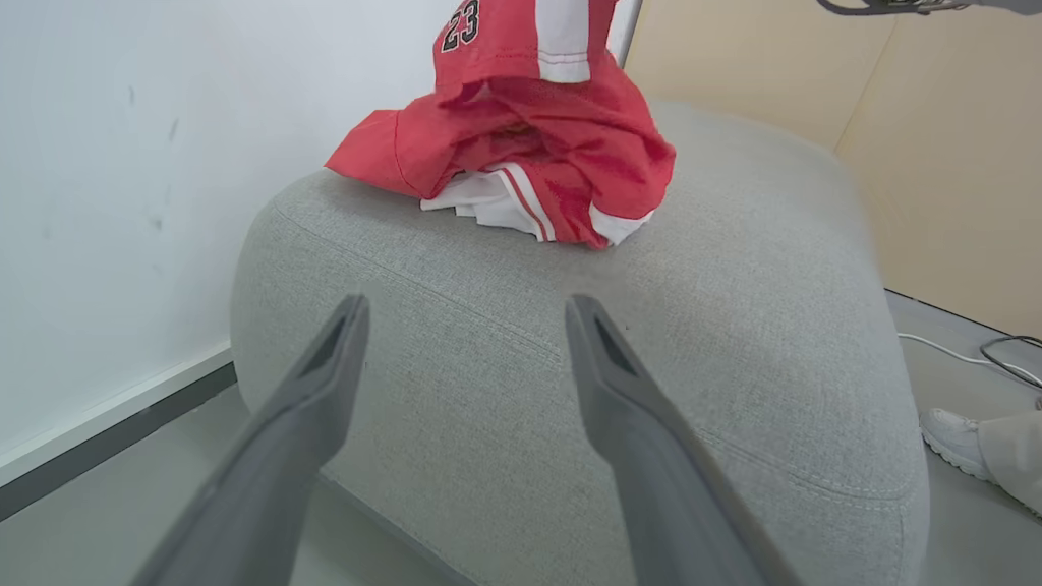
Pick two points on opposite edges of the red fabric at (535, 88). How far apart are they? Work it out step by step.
Real size ≈ 19.8 cm
Edges: (451, 19), (663, 194)
Apparent size = √((663 − 451)² + (194 − 19)²) = 275 px
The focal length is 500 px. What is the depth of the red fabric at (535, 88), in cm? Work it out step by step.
Depth = focal length × real size / apparent size = 500 × 19.8 / 275 = 36.0 cm
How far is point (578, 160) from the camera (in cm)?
35.4
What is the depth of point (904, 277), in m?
1.230
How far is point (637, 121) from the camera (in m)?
0.352
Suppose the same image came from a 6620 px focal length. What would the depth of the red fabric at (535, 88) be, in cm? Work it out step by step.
Depth = focal length × real size / apparent size = 6620 × 19.8 / 275 = 476.6 cm
